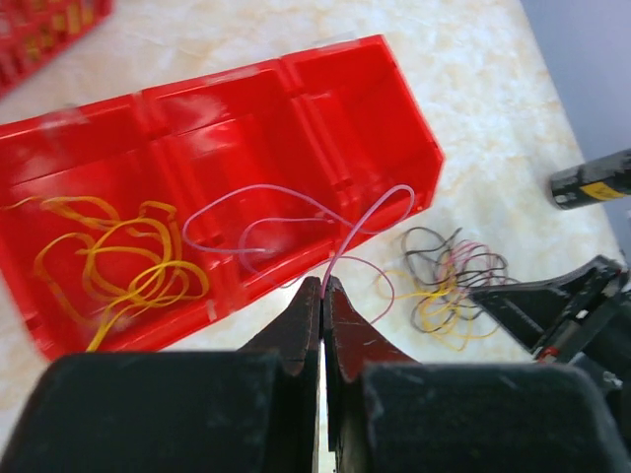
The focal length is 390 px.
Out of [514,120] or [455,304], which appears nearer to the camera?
[455,304]

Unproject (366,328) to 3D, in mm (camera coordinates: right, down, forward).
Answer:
(11, 22, 93)

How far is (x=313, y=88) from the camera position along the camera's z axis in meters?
0.40

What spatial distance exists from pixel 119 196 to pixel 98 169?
0.03 meters

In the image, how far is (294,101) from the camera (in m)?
0.33

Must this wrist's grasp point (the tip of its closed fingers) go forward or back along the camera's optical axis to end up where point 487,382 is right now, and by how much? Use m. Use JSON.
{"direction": "back", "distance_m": 0.117}

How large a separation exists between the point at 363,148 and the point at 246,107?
0.14m

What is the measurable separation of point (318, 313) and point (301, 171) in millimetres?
265

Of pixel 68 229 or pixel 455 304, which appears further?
pixel 455 304

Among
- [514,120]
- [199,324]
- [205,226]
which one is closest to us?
[205,226]

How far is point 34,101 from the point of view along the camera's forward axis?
31.9cm

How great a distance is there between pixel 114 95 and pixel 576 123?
0.67 metres

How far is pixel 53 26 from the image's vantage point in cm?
29.2

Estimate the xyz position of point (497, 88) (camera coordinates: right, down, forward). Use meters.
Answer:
(0.255, -0.215, 0.552)

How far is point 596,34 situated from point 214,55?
59.0 cm

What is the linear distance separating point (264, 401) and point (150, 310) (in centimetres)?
31.9

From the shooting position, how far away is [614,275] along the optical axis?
0.30 m

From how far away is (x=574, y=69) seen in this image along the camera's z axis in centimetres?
63.3

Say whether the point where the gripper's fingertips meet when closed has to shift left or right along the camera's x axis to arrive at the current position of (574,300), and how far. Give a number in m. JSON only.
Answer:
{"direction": "right", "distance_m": 0.212}

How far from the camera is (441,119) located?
49.6 cm

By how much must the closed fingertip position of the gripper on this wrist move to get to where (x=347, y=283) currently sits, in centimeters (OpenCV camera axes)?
(2.7, 2.9, 25.2)

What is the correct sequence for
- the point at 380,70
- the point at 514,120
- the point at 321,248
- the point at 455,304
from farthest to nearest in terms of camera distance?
1. the point at 514,120
2. the point at 455,304
3. the point at 380,70
4. the point at 321,248

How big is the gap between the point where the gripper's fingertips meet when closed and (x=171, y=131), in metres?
0.20

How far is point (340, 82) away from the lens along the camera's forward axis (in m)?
0.41

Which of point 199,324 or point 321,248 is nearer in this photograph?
point 199,324

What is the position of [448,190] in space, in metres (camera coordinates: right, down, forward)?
(0.159, -0.058, 0.478)

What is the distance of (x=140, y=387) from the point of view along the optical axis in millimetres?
32
